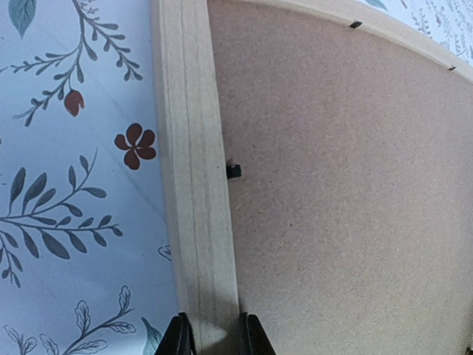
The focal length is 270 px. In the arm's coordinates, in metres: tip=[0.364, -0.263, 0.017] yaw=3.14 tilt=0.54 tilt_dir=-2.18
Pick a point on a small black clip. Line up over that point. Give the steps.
Small black clip: pixel (233, 169)
Where the gripper would land: (204, 313)
Error right in the image ≈ 0.012 m
Error up in the image ≈ 0.060 m
Image right, in the arm's axes = (cos(yaw), sin(yaw)) = (cos(3.14), sin(3.14)) = (-1.000, 0.002)
Image up, in the arm's axes = (-sin(yaw), cos(yaw)) = (-0.002, -1.000)
Move = error right × image right + error up × image up = 0.012 × (-1.000, 0.002) + 0.060 × (-0.002, -1.000) = (-0.012, -0.060) m
Goal = tip + move = (0.364, -0.263) + (-0.012, -0.060) = (0.352, -0.323) m
Distance to move = √((-0.012)² + (-0.060)²) = 0.061 m
Lined up before moving (within 0.02 m)? 0.061 ≥ 0.02, so no
